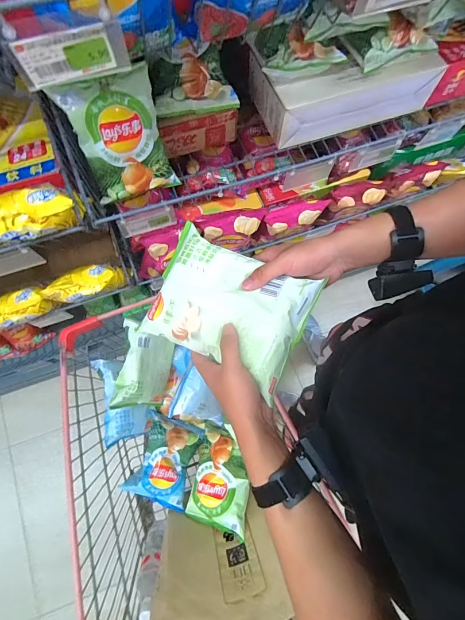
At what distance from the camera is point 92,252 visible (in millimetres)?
864

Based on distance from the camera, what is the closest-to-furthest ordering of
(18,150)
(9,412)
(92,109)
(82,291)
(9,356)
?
(92,109)
(18,150)
(82,291)
(9,356)
(9,412)

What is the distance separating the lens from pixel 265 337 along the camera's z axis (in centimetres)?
37.5

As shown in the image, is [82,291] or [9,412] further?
[9,412]

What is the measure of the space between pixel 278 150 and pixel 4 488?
1476mm

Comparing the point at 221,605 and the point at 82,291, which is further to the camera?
the point at 82,291

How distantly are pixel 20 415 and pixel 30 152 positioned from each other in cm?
107.9

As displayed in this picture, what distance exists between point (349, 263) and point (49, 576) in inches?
59.06

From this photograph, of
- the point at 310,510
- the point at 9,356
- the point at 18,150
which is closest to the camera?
the point at 310,510

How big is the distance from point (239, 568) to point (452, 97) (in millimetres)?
1109

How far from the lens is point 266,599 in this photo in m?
0.573

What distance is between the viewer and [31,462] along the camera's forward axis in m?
1.237

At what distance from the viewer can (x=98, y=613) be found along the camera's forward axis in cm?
52.8

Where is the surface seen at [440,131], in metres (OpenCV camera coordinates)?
(0.403, -0.348, 0.628)

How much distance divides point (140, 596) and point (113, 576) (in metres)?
0.108

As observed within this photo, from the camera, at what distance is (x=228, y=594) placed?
588mm

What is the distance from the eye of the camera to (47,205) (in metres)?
0.460

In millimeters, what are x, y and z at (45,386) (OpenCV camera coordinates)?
(-761, 312, 1317)

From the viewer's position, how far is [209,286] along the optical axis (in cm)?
39.9

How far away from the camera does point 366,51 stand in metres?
0.611

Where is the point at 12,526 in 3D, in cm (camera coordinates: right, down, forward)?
(-80.1, 78.8, 117.8)

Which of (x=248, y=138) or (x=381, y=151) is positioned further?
(x=248, y=138)

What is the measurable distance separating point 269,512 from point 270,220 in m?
0.620
